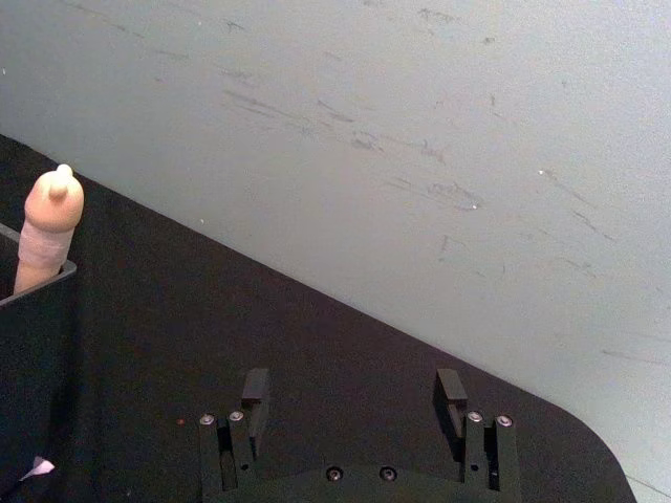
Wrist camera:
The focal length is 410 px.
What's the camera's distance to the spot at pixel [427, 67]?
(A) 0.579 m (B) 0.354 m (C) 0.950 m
(B)
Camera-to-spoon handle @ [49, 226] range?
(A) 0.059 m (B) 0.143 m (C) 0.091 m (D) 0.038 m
(B)
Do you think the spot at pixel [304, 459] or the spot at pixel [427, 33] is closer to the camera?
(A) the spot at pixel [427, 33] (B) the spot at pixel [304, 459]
(B)
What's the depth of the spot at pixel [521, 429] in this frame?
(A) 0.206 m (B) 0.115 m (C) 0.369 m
(C)
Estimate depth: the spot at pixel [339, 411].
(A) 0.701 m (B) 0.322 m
(B)
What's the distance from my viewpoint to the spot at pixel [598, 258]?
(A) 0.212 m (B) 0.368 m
(B)
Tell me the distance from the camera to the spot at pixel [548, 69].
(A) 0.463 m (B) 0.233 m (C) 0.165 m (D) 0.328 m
(D)
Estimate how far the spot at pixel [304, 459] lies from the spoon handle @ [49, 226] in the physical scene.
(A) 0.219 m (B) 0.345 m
(A)
